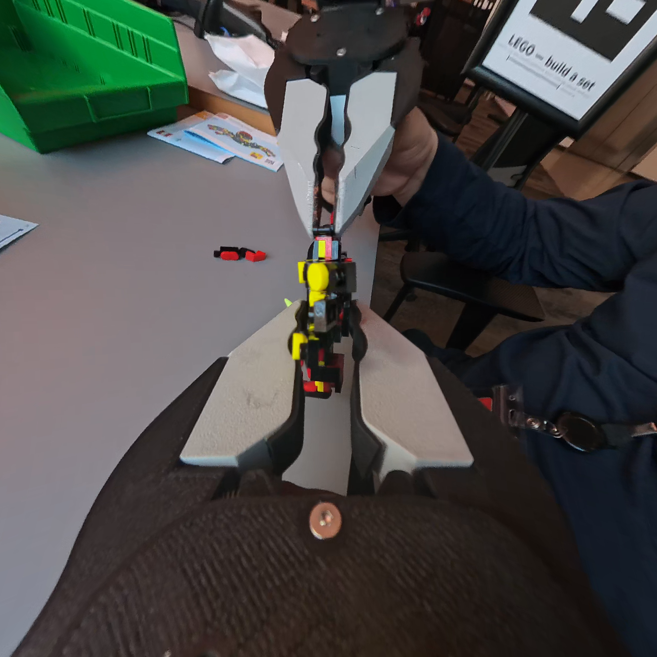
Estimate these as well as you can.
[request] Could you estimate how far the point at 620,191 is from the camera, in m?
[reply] 0.32 m.
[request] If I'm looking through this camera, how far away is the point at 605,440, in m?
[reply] 0.21 m.
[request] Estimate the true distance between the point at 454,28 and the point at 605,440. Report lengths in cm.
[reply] 344 cm.
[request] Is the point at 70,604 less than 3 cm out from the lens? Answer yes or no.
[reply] No.
